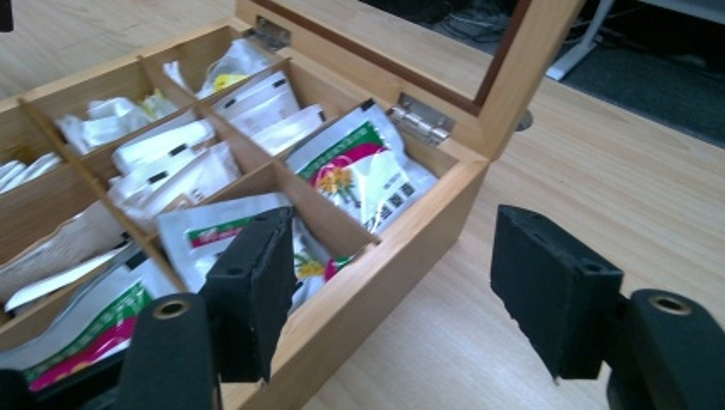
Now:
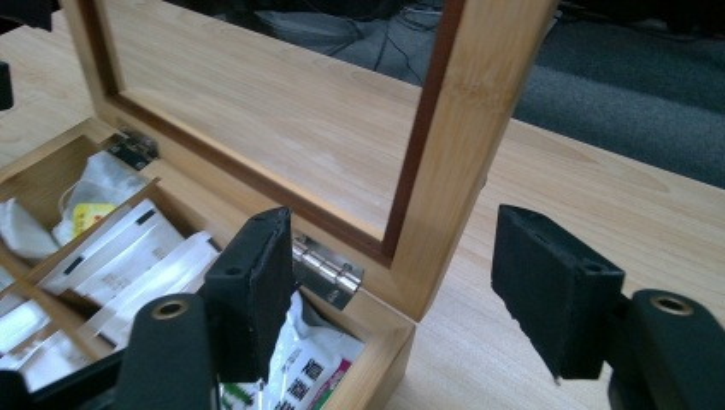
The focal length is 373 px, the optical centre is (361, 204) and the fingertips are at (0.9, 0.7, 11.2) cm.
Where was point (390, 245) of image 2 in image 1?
[480, 100]
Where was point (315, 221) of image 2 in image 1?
[422, 85]
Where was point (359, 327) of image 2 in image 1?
[447, 158]
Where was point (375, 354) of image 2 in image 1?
[458, 173]
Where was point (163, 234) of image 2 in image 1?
[288, 101]
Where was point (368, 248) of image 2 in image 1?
[463, 103]
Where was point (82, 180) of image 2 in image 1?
[226, 56]
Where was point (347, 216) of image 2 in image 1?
[448, 83]
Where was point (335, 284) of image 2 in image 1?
[429, 134]
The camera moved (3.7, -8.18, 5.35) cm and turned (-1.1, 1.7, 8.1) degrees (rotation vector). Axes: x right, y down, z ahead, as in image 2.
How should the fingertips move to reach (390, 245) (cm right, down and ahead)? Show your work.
Match in image 1: (480, 100)
Lens distortion: small
Corrected for the turn = (480, 100) rotated by (1.1, -1.7, -8.1) degrees = (452, 78)
Parallax in y = 78 − 245 = -167 px
Pixels from centre = 78 − 204 = -126 px
Depth = (focal length × move down − pixels from centre × move ahead) / parallax = (373 × (-8.18) − (-126) × 5.35) / (-167) = (-3051.14 − (-674.1)) / (-167) = -2377.04 / (-167) = 14.2 cm
Right of the camera = (x − centre x) × depth / focal length = (390 − 361) × 14.2 / 373 = 1.1 cm
Down from the camera = (y − centre y) × depth / focal length = (245 − 204) × 14.2 / 373 = 1.6 cm
From the fingertips = (right, down, depth) − fingertips = (1.1, 1.6, 14.2) − (0.9, 0.7, 11.2) = (0.2, 0.9, 3.0) cm
Between the fingers? no
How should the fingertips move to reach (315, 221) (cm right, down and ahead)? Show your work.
Match in image 1: (422, 85)
Lens distortion: small
Corrected for the turn = (422, 85) rotated by (1.1, -1.7, -8.1) degrees = (393, 71)
Parallax in y = 71 − 221 = -150 px
Pixels from centre = 71 − 204 = -133 px
Depth = (focal length × move down − pixels from centre × move ahead) / parallax = (373 × (-8.18) − (-133) × 5.35) / (-150) = (-3051.14 − (-711.55)) / (-150) = -2339.59 / (-150) = 15.6 cm
Right of the camera = (x − centre x) × depth / focal length = (315 − 361) × 15.6 / 373 = -1.9 cm
Down from the camera = (y − centre y) × depth / focal length = (221 − 204) × 15.6 / 373 = 0.7 cm
From the fingertips = (right, down, depth) − fingertips = (-1.9, 0.7, 15.6) − (0.9, 0.7, 11.2) = (-2.8, 0.0, 4.4) cm
Between the fingers? no
